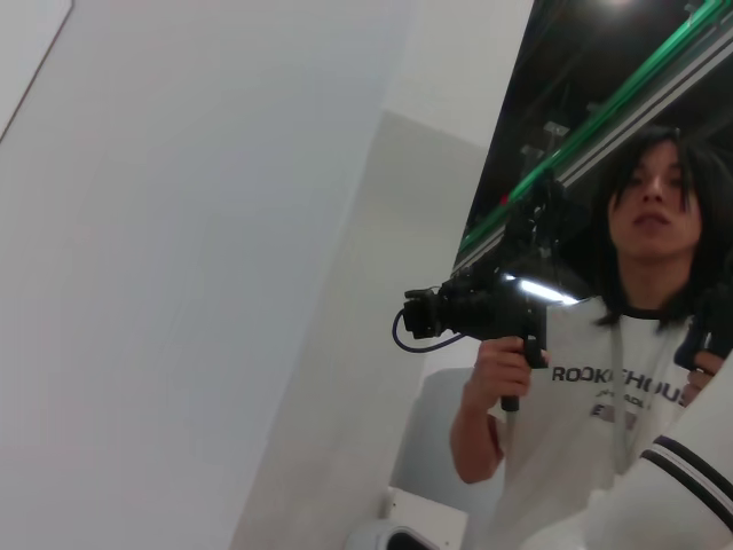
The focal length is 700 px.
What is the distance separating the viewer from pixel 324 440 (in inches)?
65.93

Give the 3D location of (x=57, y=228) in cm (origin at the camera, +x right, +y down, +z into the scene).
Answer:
(-32.0, -5.3, 74.7)

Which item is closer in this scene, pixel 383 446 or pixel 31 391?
pixel 31 391

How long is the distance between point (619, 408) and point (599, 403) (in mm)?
28

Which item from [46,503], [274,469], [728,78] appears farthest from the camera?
[728,78]

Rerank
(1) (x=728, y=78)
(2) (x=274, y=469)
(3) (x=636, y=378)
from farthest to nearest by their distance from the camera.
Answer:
(1) (x=728, y=78), (2) (x=274, y=469), (3) (x=636, y=378)

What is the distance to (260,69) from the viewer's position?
83.1 cm

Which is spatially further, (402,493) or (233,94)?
(402,493)

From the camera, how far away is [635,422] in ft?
3.33

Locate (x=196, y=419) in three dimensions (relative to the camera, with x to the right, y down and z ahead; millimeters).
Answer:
(-174, 151, 749)

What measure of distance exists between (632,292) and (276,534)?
0.98 metres

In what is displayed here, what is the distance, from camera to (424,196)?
75.23 inches

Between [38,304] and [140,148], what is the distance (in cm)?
20.1

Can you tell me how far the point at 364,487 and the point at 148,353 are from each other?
1052 mm

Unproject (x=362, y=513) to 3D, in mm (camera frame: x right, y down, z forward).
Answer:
(8, 561, 1669)

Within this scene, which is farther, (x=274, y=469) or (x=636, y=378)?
(x=274, y=469)

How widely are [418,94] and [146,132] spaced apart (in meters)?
1.33

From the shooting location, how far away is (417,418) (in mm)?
3080

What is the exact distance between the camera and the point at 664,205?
1017mm

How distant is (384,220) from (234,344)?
1122mm

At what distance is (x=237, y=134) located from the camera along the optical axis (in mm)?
815

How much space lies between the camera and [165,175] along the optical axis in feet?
2.58

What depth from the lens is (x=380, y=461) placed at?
1.71m
